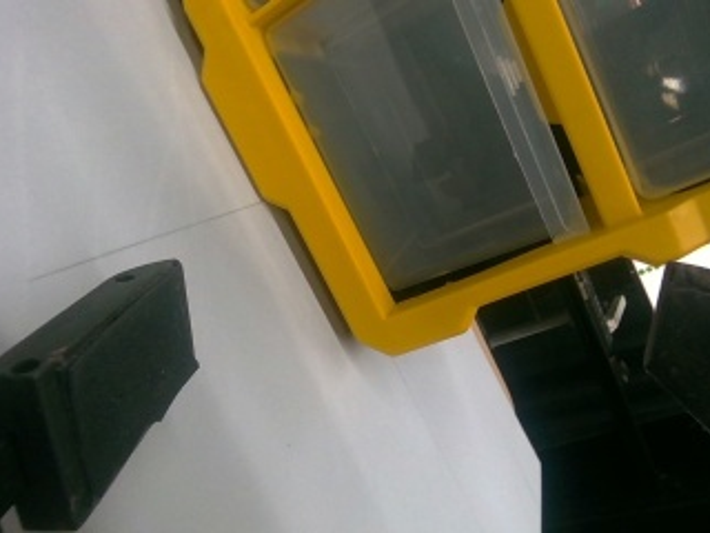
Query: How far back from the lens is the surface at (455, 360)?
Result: The camera is 12.3 inches from the surface at (455, 360).
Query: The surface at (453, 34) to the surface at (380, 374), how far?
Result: About 5.5 inches, straight-line.
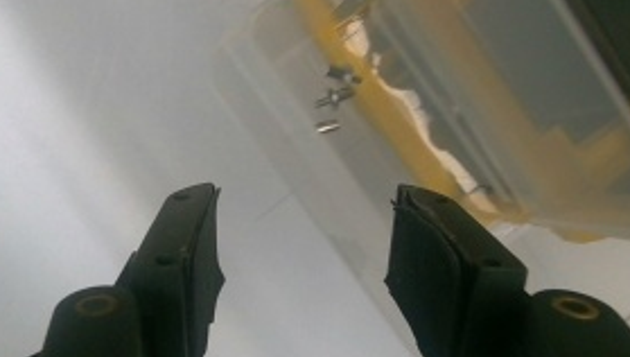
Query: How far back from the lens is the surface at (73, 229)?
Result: The camera is 11.1 inches from the surface at (73, 229).
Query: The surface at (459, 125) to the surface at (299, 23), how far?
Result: About 5.5 inches, straight-line.
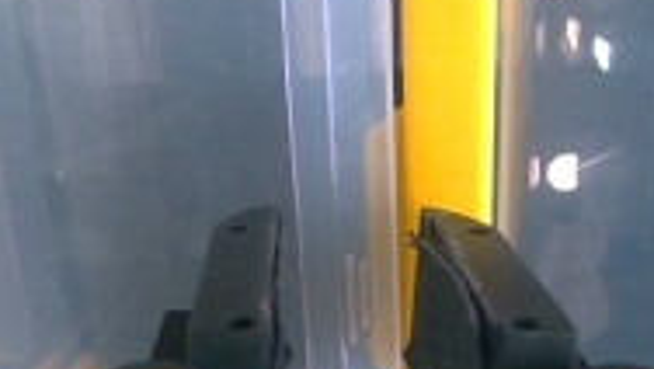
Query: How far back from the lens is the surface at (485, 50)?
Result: The camera is 3.9 inches from the surface at (485, 50).
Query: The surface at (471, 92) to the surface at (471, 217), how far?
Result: About 0.7 inches, straight-line.
